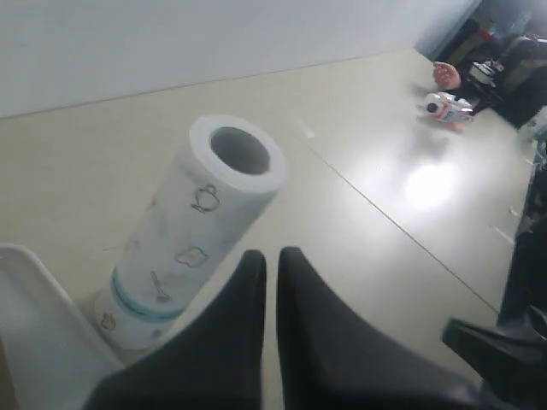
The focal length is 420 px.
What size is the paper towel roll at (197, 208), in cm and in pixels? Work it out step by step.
True span ≈ 19.1 cm
Edges: (126, 305), (257, 127)
Span in the image = √((257 - 126)² + (305 - 127)²) = 221 px
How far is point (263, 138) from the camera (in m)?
0.332
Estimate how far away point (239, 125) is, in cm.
32.7
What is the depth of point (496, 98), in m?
1.411
